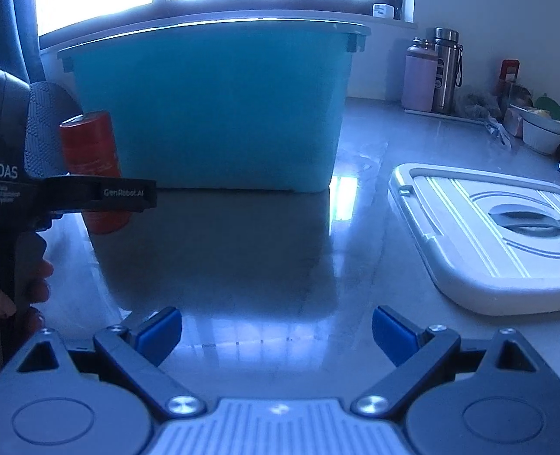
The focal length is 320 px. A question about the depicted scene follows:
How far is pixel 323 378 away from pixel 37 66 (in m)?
1.13

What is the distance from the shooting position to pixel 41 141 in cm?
66.4

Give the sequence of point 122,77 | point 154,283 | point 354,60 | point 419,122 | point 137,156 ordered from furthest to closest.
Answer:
point 354,60 → point 419,122 → point 137,156 → point 122,77 → point 154,283

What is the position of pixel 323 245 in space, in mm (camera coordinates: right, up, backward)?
(36, -15, -265)

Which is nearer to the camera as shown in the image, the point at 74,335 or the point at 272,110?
the point at 74,335

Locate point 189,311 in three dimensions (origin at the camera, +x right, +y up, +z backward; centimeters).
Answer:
(-6.0, -5.5, -20.3)

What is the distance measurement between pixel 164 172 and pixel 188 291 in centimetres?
15.5

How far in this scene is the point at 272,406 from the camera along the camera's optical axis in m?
0.05

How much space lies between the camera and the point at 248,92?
10.36 inches

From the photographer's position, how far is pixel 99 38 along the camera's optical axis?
72.4 cm

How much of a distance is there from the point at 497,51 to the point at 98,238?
3.407 feet

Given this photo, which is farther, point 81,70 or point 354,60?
point 354,60

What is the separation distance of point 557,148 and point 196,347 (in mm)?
845

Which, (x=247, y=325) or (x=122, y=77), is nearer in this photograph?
(x=247, y=325)

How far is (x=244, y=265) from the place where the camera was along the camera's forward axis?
0.796 ft

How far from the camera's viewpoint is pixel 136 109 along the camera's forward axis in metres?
0.27

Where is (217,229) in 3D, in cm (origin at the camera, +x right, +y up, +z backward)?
(-5.5, -0.2, -28.1)

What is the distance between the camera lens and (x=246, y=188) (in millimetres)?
334

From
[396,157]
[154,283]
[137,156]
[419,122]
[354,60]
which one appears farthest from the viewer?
[354,60]

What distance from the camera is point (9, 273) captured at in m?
0.13

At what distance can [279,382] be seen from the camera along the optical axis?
162mm

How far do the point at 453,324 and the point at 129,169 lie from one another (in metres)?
0.33

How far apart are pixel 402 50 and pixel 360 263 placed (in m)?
0.75
